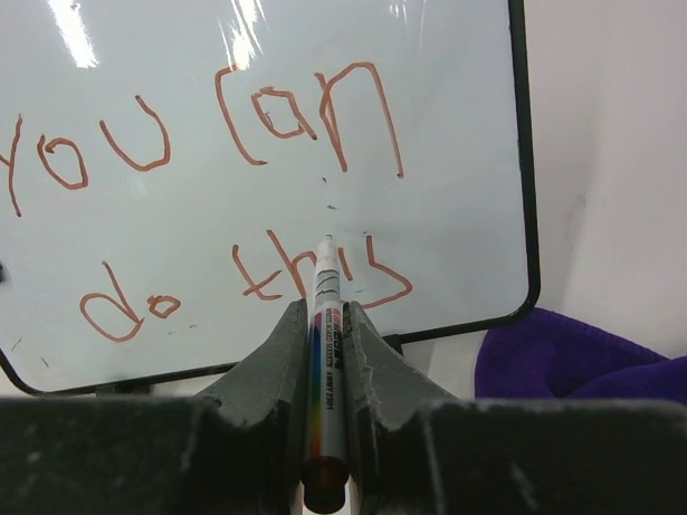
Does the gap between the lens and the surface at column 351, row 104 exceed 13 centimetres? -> yes
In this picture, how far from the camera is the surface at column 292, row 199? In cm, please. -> Somewhere near 22 centimetres.
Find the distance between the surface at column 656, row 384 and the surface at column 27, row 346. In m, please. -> approx 0.32 metres
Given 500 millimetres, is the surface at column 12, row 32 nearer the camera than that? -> yes
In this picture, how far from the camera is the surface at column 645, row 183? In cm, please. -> It's about 31 centimetres away.
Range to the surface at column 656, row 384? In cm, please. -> About 22 centimetres.
